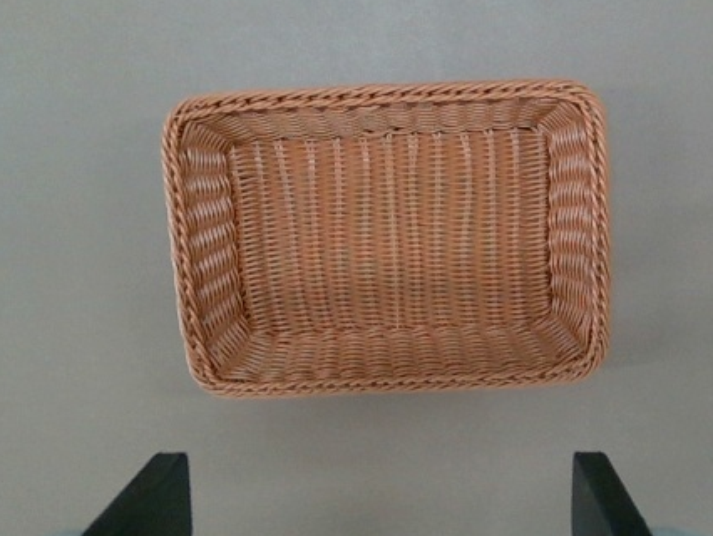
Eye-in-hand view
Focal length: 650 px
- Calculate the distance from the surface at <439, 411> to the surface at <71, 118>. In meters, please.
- The distance is about 0.413 m.
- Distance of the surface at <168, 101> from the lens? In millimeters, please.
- That's 562 mm.
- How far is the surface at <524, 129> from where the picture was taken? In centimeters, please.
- Close to 53.7 cm.
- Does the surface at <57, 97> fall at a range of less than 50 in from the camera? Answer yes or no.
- Yes.
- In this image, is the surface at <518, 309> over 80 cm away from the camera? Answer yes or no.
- No.
